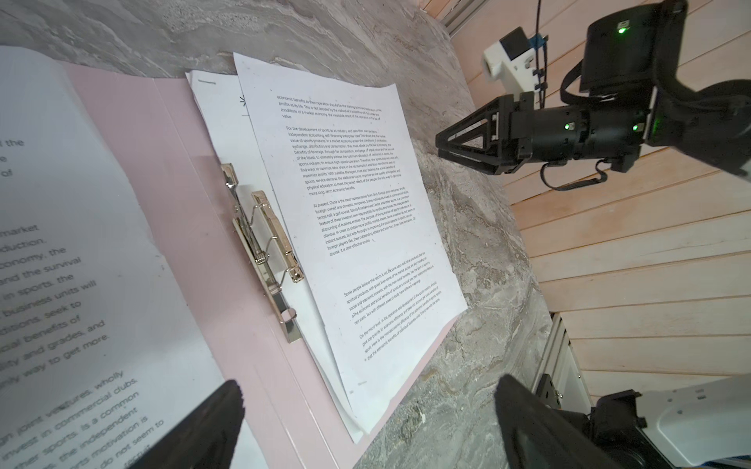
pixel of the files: (365, 227)
